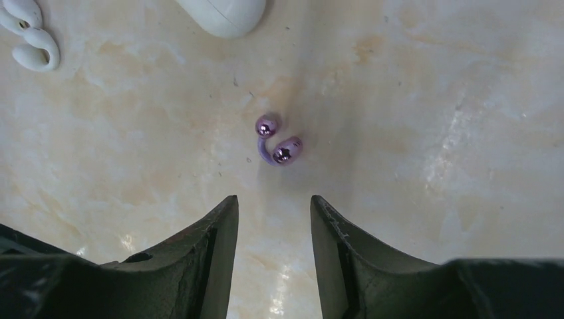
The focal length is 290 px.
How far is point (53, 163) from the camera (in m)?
0.224
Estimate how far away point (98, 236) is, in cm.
23.4
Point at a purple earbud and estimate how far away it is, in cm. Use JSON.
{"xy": [281, 157], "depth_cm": 16.5}
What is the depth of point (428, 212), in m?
0.156
